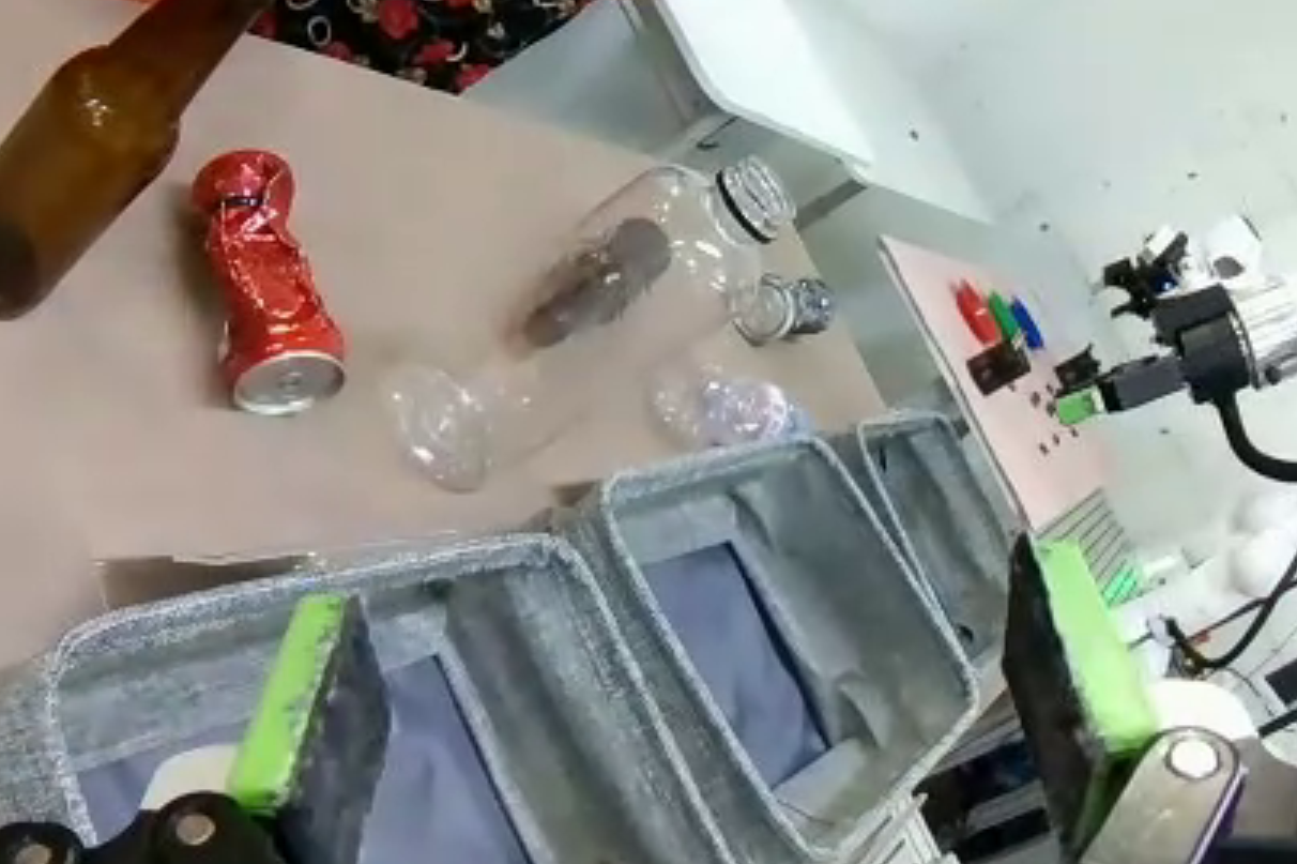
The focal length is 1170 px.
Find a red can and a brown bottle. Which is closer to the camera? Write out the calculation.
Red can: pixel (264, 281), depth ≈ 50.8 cm
Brown bottle: pixel (101, 146), depth ≈ 36.8 cm
Depths: 36.8 < 50.8
Answer: brown bottle
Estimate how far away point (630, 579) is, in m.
0.53
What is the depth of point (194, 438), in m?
0.48
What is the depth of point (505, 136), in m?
0.86
